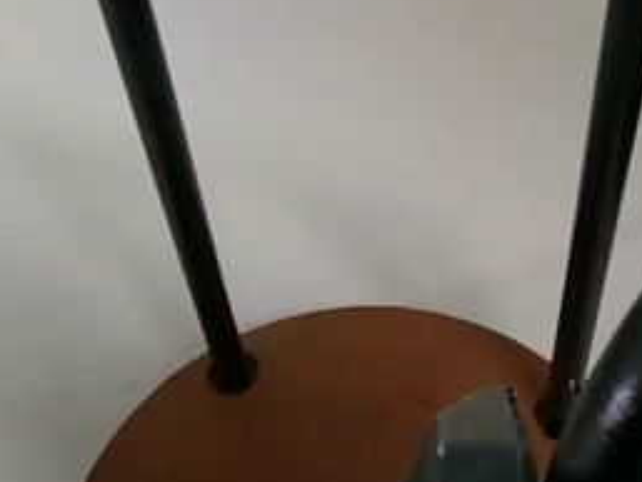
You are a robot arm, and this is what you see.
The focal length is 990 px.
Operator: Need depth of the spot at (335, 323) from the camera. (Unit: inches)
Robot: 8
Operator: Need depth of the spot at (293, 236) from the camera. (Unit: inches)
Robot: 9
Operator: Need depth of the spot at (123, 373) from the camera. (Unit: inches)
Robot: 8
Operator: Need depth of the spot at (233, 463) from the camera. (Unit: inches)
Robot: 7
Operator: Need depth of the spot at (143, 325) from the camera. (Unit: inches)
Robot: 8
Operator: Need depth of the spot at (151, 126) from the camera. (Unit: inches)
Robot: 5
